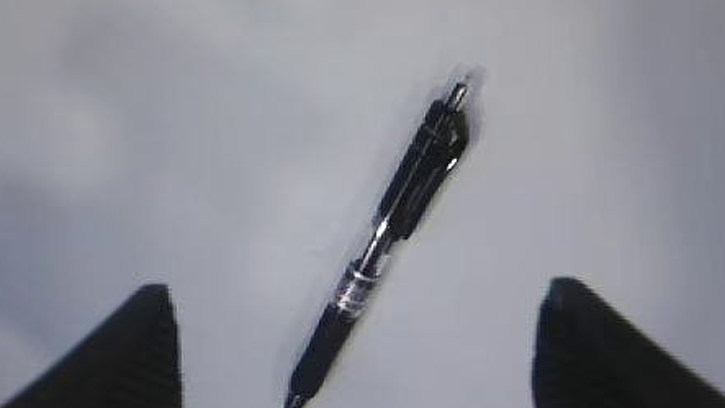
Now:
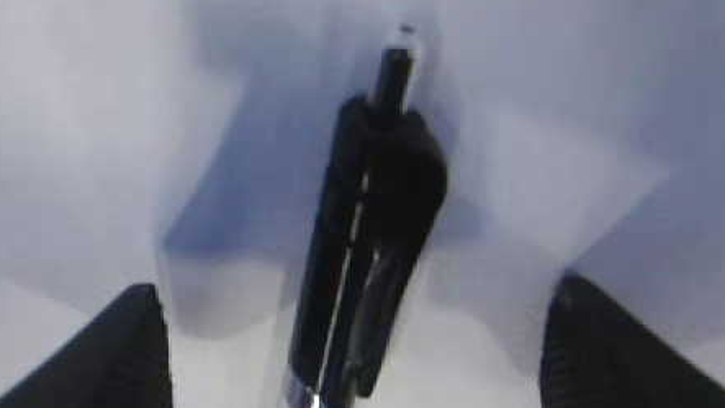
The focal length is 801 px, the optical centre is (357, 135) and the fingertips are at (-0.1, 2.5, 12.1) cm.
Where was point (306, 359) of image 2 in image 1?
[387, 203]
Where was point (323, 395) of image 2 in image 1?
[389, 223]
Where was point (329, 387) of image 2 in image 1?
[393, 221]
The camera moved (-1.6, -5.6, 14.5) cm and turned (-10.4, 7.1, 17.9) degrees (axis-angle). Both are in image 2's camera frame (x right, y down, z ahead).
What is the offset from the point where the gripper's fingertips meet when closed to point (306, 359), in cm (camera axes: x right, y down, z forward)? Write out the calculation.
Match in image 1: (387, 203)
Lens distortion: small
Corrected for the turn = (387, 203) rotated by (10.4, -7.1, -17.9) degrees = (286, 62)
Disparity in y = 62 - 359 = -297 px
Pixels from centre = 62 - 135 = -73 px
Depth = (focal length * move down - pixels from centre * move ahead) / disparity = (801 * (-5.6) - (-73) * 14.5) / (-297) = (-4485.6 - (-1058.5)) / (-297) = -3427.1 / (-297) = 11.5 cm
Right of the camera = (x - centre x) * depth / focal length = (306 - 357) * 11.5 / 801 = -0.7 cm
Down from the camera = (y - centre y) * depth / focal length = (359 - 135) * 11.5 / 801 = 3.2 cm
Offset = (right, down, depth) - fingertips = (-0.7, 3.2, 11.5) - (-0.1, 2.5, 12.1) = (-0.6, 0.7, -0.6) cm
Between the fingers? yes
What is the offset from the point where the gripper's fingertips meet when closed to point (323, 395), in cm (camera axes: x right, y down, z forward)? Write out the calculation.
Match in image 1: (389, 223)
Lens distortion: small
Corrected for the turn = (389, 223) rotated by (10.4, -7.1, -17.9) degrees = (294, 81)
Disparity in y = 81 - 395 = -314 px
Pixels from centre = 81 - 135 = -54 px
Depth = (focal length * move down - pixels from centre * move ahead) / disparity = (801 * (-5.6) - (-54) * 14.5) / (-314) = (-4485.6 - (-783)) / (-314) = -3702.6 / (-314) = 11.8 cm
Right of the camera = (x - centre x) * depth / focal length = (323 - 357) * 11.8 / 801 = -0.5 cm
Down from the camera = (y - centre y) * depth / focal length = (395 - 135) * 11.8 / 801 = 3.8 cm
Offset = (right, down, depth) - fingertips = (-0.5, 3.8, 11.8) - (-0.1, 2.5, 12.1) = (-0.4, 1.3, -0.3) cm
Between the fingers? maybe
